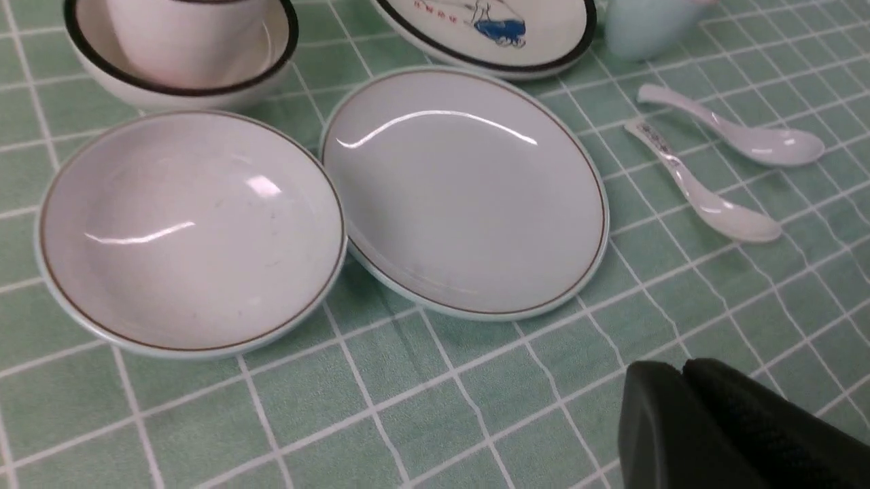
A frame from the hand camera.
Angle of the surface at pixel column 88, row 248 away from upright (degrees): 27 degrees
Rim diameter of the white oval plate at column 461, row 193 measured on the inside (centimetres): 16 centimeters
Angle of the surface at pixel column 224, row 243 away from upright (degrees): 75 degrees
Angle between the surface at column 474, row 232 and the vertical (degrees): 88 degrees
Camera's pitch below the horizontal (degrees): 55 degrees
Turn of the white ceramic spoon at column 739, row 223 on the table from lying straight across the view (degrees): 50 degrees
